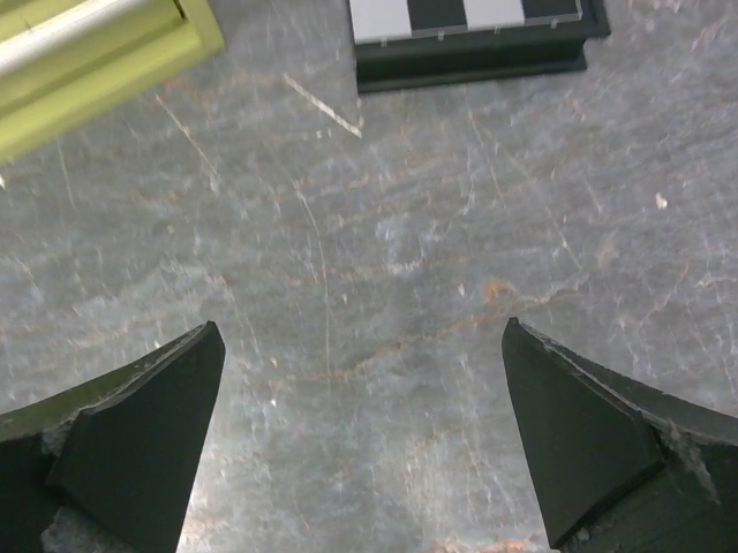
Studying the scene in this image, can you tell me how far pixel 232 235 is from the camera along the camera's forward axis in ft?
1.05

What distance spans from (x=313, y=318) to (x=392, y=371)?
0.192 feet

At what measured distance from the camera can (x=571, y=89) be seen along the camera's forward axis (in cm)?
33.9

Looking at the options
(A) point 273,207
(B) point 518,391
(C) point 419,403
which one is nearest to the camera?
(B) point 518,391

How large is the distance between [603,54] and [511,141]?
0.09 meters

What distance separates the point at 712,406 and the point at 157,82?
412mm

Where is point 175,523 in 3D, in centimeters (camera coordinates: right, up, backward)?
(-4.4, -5.7, -11.3)

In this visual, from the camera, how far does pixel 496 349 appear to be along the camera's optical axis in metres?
0.30

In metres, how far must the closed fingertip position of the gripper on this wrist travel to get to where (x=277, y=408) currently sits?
0.17

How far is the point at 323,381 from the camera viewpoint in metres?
0.30

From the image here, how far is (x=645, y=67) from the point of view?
1.122 ft

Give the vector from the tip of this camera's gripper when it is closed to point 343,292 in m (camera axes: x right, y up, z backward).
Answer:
(-0.014, 0.008, -0.162)

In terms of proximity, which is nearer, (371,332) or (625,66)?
(371,332)

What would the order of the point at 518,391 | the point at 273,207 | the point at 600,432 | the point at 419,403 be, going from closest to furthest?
the point at 600,432 < the point at 518,391 < the point at 419,403 < the point at 273,207

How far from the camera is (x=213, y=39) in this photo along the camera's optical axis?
1.089 feet

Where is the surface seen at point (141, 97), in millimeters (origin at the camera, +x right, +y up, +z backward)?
(-156, 123, -339)

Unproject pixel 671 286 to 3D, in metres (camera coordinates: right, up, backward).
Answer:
(0.190, -0.006, -0.311)

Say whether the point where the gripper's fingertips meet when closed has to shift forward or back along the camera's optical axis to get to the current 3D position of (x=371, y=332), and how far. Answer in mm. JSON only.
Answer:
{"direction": "forward", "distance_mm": 157}

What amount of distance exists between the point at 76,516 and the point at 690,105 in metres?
0.40

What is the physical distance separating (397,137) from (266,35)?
12.0 cm

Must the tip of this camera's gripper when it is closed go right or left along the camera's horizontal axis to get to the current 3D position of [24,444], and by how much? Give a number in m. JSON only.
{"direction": "left", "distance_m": 0.042}

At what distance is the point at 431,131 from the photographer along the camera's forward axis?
33.3 cm

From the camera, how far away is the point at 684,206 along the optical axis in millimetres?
322

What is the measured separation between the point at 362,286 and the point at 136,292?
5.60 inches

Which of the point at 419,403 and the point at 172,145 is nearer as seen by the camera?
the point at 419,403

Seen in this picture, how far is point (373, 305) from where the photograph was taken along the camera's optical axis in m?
0.31

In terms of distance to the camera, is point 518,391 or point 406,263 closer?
point 518,391
